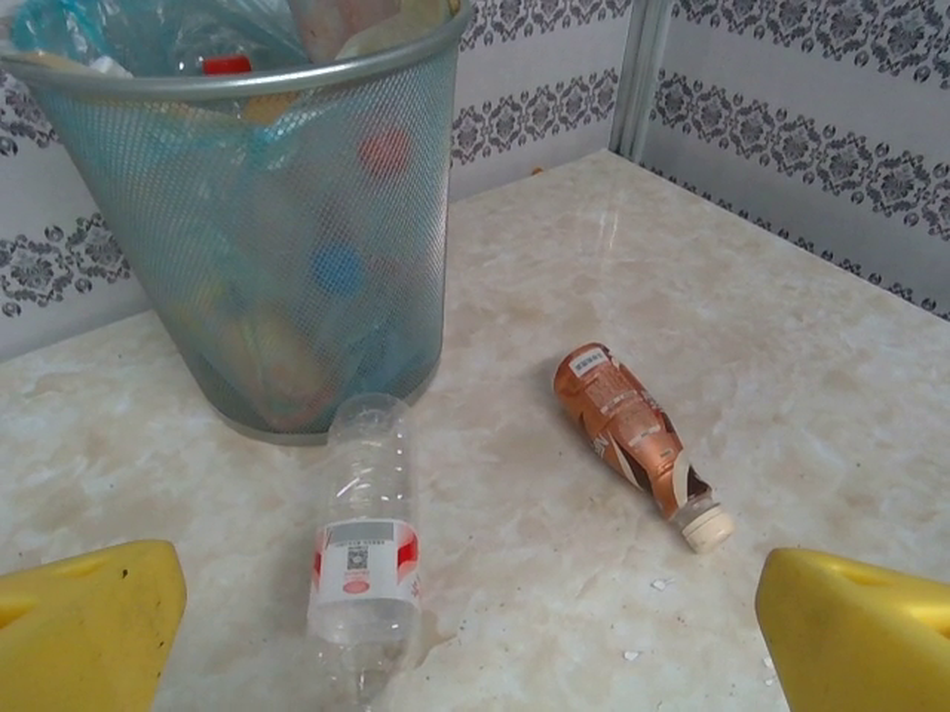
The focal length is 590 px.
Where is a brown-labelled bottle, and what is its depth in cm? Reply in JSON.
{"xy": [631, 436], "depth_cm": 40.5}
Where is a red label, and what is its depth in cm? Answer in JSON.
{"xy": [364, 542], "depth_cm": 33.3}
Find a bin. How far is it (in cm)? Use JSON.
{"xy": [269, 223], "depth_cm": 29.7}
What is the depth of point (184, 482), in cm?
43.4
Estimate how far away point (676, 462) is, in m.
0.396
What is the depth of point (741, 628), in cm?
35.7
